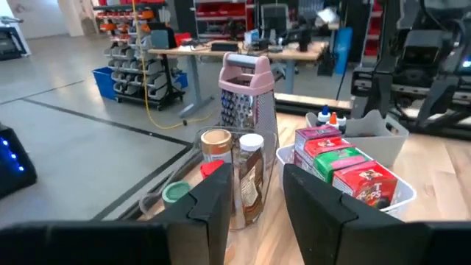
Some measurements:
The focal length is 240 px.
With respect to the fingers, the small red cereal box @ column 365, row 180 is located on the right.
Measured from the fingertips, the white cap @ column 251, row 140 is thirty-three centimetres away.
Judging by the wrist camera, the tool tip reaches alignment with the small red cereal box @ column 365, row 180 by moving down.
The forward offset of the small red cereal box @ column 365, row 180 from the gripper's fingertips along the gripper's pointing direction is seventeen centimetres.
